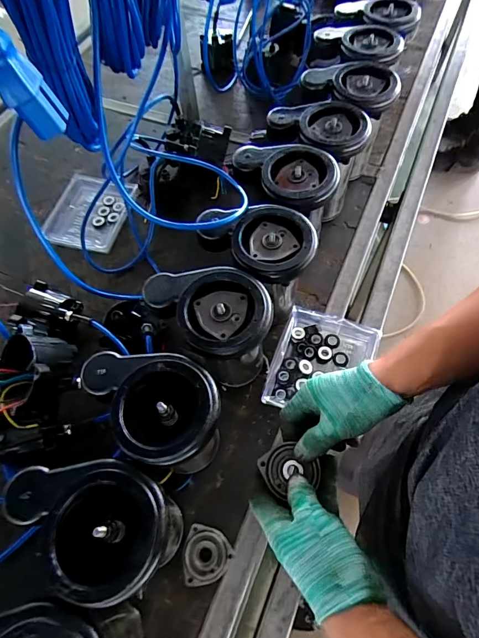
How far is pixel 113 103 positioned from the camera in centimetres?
88.8

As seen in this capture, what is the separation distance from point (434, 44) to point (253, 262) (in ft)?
3.29

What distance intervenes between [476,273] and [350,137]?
1.28 meters

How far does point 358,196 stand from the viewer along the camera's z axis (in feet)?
2.48

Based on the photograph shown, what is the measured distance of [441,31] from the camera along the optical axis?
105.9 cm

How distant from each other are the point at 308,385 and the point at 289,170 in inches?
13.35

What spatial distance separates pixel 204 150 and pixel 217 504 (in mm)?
632

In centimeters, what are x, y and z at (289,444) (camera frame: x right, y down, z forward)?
(5.6, 14.1, 41.5)

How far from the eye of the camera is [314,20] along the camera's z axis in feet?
3.02

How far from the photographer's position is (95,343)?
0.61 m

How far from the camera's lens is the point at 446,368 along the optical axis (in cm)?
37.3

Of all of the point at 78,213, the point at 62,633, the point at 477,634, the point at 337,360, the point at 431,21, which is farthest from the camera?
the point at 431,21

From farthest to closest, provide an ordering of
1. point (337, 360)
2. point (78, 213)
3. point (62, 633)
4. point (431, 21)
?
point (431, 21)
point (78, 213)
point (337, 360)
point (62, 633)

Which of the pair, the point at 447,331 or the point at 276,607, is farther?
the point at 276,607

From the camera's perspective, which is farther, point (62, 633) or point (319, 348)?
point (319, 348)

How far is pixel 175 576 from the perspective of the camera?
1.587ft

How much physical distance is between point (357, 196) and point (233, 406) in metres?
0.49

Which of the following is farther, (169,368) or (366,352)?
(366,352)

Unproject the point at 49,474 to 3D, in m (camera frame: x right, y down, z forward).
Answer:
(-0.197, 0.161, 0.385)

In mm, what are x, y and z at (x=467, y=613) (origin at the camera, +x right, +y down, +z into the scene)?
(147, 191, 240)

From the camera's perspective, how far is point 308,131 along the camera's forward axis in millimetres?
590

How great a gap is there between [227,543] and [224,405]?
7.23 inches

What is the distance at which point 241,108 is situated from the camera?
2.965ft
